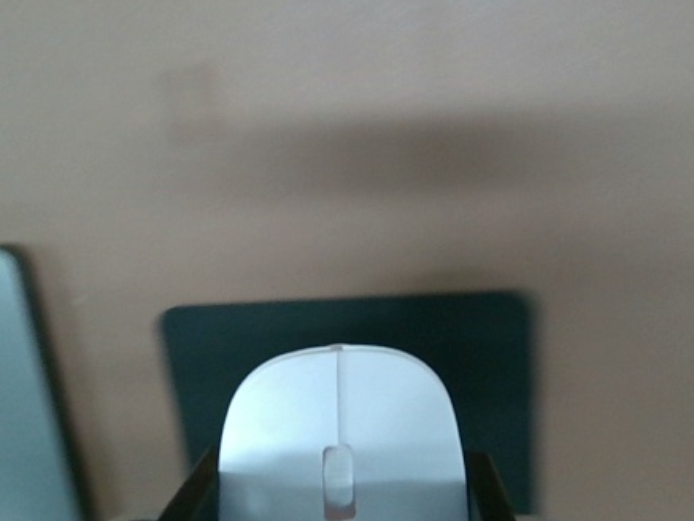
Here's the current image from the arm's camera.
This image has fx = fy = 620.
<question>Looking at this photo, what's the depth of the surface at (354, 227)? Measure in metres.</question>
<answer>0.250</answer>
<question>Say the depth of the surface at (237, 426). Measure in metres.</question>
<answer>0.153</answer>
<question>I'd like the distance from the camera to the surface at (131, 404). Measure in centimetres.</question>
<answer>29.1</answer>
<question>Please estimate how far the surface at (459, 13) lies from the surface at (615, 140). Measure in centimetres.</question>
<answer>7.5</answer>
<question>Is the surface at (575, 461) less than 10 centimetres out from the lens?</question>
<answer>no</answer>
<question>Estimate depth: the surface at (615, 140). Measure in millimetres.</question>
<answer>225</answer>
